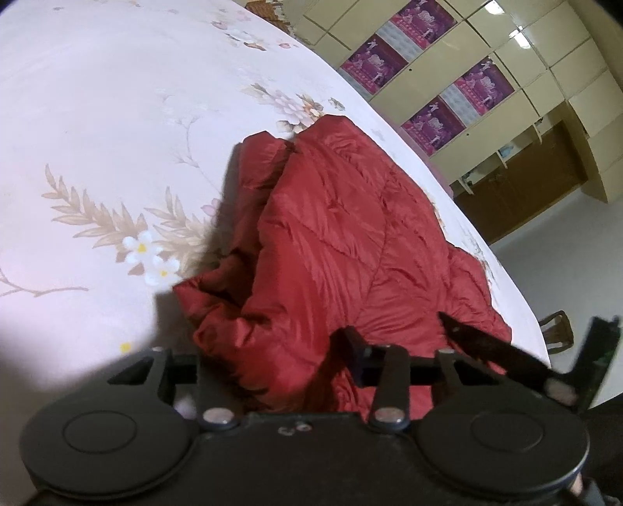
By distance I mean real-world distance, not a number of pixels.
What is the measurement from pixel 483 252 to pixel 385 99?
206.2cm

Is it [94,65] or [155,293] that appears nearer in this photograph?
[155,293]

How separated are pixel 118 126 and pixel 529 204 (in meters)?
3.85

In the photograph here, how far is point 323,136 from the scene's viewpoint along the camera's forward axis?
239mm

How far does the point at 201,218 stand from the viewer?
0.560 feet

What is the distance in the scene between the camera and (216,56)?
30.3 cm

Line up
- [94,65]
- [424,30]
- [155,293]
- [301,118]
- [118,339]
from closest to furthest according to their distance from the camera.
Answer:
[118,339]
[155,293]
[94,65]
[301,118]
[424,30]

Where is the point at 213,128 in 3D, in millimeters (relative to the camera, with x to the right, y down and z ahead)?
(-79, -117, 223)

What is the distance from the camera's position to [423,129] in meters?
2.27

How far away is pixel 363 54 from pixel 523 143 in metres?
1.94

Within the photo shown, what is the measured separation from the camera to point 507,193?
2.71 m

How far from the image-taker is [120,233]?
129 millimetres

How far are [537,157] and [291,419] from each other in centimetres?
363.3

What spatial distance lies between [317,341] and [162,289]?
0.08 m

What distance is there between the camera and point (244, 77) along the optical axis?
31.5cm

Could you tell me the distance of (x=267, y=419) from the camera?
0.06m

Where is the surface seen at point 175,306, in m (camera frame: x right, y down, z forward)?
(-0.064, 0.021, 0.133)

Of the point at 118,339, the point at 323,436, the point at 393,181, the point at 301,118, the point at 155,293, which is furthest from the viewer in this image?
the point at 301,118

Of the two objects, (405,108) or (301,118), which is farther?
(405,108)

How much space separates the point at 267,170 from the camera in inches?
7.36

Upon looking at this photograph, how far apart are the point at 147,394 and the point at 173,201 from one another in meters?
0.13

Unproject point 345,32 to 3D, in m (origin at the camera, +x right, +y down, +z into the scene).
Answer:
(0.351, -1.978, 1.880)

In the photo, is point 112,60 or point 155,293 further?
point 112,60
